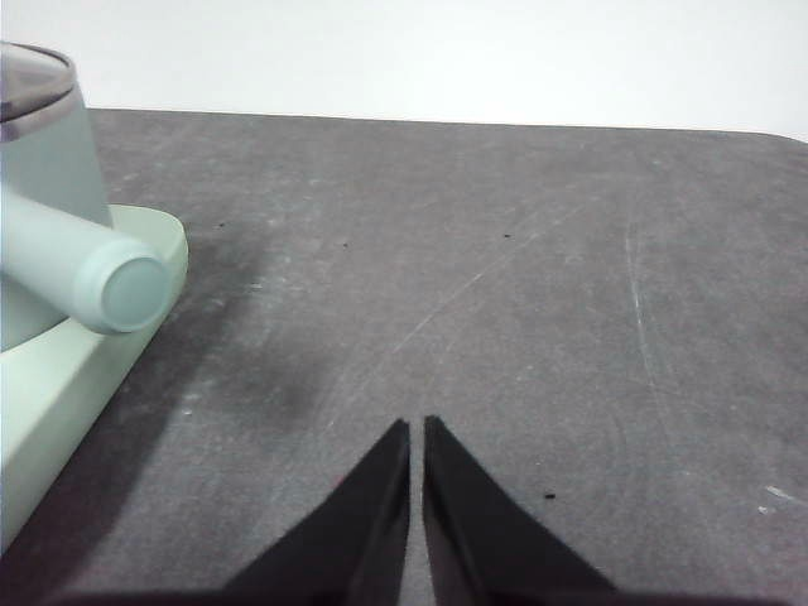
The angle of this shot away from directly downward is 55 deg.
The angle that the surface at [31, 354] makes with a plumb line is 89 deg.
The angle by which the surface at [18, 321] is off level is 85 deg.
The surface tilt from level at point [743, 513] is 0 deg.
